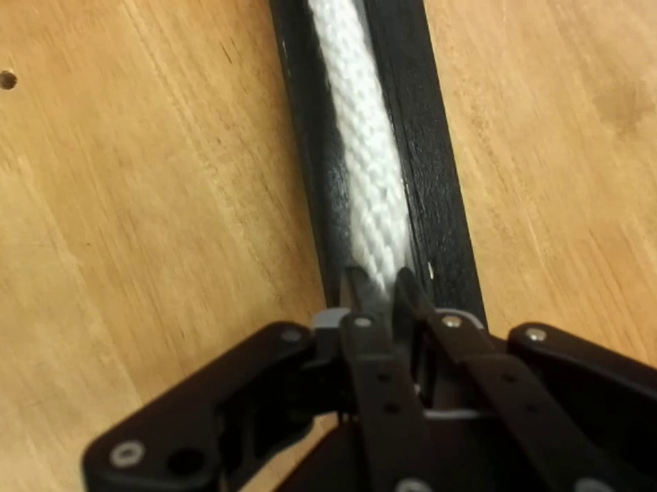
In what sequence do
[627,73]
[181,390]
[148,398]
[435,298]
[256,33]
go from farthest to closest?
1. [627,73]
2. [256,33]
3. [148,398]
4. [435,298]
5. [181,390]

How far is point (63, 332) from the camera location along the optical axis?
0.24 meters

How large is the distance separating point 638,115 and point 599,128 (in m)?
0.03

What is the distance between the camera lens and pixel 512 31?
0.30 metres

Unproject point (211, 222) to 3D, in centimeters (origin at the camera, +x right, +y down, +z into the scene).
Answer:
(-6.1, -1.2, 25.8)

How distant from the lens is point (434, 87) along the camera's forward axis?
8.90 inches

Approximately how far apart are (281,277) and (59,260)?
4.39 inches

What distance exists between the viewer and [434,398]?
0.430ft

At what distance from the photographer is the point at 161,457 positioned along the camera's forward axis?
3.17 inches

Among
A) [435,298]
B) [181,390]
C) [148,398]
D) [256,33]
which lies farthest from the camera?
[256,33]

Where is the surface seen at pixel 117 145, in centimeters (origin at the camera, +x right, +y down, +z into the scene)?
(-10.8, -5.1, 24.9)

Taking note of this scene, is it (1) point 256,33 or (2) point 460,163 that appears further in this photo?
(2) point 460,163

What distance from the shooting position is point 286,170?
0.881 ft

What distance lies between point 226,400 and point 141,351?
0.559ft

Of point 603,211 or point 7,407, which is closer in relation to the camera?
point 7,407

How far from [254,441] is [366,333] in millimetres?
36

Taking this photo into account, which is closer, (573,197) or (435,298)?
(435,298)

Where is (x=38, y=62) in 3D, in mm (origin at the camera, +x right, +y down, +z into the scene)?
(-146, -93, 244)

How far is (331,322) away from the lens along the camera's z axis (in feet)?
0.48

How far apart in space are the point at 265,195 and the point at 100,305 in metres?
0.10

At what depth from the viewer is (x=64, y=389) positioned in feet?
0.78

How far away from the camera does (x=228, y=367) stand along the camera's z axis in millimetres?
105

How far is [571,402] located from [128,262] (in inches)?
8.07
